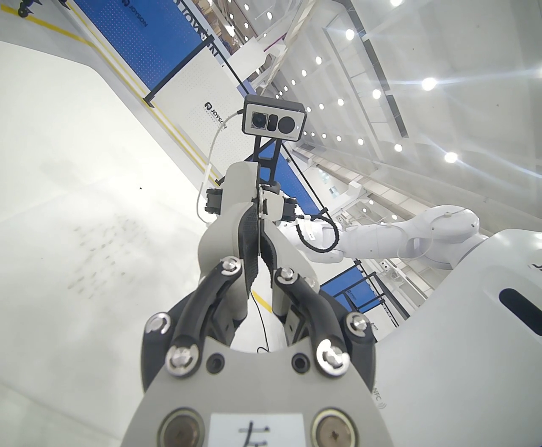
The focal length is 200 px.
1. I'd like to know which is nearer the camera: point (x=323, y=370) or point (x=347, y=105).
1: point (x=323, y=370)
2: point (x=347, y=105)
1: point (x=323, y=370)
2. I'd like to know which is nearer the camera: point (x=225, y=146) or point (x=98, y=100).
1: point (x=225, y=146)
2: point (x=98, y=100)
2: point (x=98, y=100)
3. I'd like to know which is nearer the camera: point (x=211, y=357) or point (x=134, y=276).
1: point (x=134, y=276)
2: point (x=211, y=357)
2: point (x=211, y=357)
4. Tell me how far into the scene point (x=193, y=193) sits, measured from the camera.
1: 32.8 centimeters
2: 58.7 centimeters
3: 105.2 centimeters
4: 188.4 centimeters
2: 58.7 centimeters
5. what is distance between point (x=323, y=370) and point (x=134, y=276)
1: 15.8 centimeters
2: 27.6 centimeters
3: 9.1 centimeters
2: 27.6 centimeters
